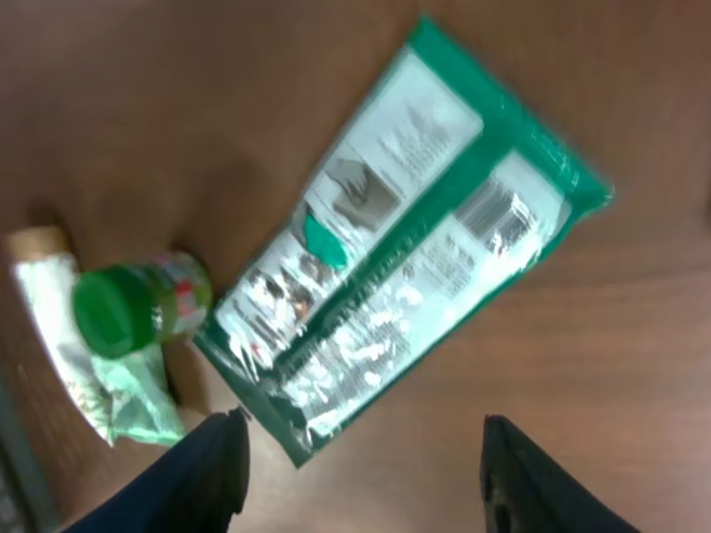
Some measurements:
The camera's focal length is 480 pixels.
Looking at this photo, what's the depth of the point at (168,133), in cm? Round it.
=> 39 cm.
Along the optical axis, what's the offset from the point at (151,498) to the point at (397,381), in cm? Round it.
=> 27 cm.
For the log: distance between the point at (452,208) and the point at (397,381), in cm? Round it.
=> 13 cm.
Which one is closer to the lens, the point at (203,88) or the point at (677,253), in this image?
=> The point at (677,253).
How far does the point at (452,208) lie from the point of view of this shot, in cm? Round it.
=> 27 cm.
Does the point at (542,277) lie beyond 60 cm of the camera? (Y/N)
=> N.
